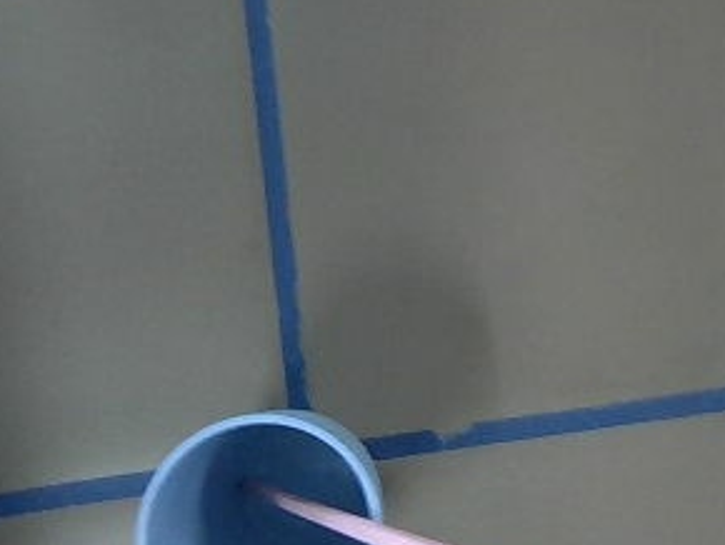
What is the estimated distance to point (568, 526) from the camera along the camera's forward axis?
48.6 centimetres

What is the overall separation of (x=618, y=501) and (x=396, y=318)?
121 mm

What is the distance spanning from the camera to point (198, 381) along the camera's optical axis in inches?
19.83

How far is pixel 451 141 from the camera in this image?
0.492m

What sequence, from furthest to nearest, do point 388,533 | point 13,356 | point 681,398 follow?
point 13,356
point 681,398
point 388,533

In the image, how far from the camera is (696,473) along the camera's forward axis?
48.0 cm

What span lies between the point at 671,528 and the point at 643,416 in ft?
0.158

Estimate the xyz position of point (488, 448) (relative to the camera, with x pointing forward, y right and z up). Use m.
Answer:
(0.490, 0.053, -0.074)

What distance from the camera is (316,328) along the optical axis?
1.634 ft

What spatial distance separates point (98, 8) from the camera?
509 millimetres

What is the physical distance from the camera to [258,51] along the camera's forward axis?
1.646 ft

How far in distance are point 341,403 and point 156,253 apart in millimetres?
101

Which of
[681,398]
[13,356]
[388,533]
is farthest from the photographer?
[13,356]

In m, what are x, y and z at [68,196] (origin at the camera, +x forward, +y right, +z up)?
(0.510, -0.123, 0.033)

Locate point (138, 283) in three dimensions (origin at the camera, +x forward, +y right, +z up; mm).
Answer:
(507, -93, -4)

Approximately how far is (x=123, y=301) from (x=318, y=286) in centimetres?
8.2

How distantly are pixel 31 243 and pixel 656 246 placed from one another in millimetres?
265

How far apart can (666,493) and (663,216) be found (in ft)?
0.385

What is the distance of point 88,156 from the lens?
0.509 metres

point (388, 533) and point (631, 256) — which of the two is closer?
point (388, 533)

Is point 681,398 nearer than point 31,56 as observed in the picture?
Yes

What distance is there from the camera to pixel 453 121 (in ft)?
1.615

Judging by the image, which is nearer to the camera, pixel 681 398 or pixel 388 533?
pixel 388 533
